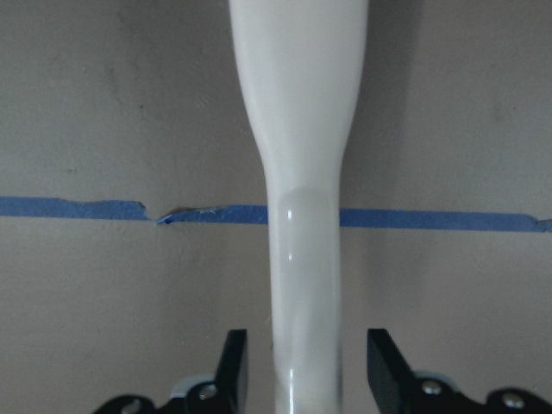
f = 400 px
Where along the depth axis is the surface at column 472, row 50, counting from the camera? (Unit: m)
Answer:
0.16 m from the camera.
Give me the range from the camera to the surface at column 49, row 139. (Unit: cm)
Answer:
Its depth is about 17 cm.
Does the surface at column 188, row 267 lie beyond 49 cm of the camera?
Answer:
No.
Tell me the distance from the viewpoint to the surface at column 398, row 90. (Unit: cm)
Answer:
17 cm or so.
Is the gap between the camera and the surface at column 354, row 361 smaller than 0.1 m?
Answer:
No.
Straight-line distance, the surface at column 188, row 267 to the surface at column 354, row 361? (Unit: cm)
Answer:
It's about 11 cm.
